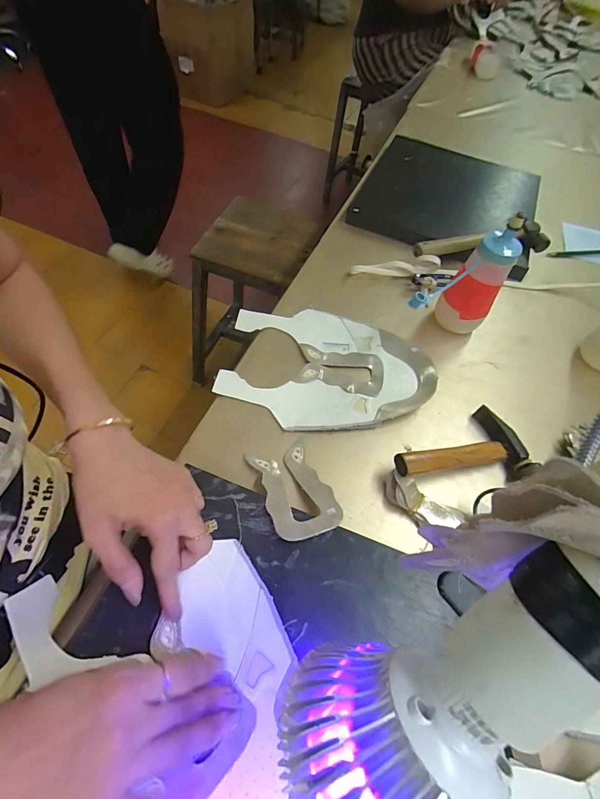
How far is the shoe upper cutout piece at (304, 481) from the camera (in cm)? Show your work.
Endpoints: (295, 442), (333, 530)
Actual span ≈ 9.4 cm
Span in the image = sqrt((333 - 295)^2 + (530 - 442)^2) = 96 px
Focal length ≈ 370 px
Distance = focal length * actual span / span in the image = 370 * 9.4 / 96 = 36.2 cm
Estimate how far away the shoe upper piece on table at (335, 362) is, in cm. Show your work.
Endpoints: (235, 322), (436, 389)
Actual span ≈ 26.2 cm
Span in the image = sqrt((436 - 235)^2 + (389 - 322)^2) = 212 px
Distance = focal length * actual span / span in the image = 370 * 26.2 / 212 = 45.7 cm
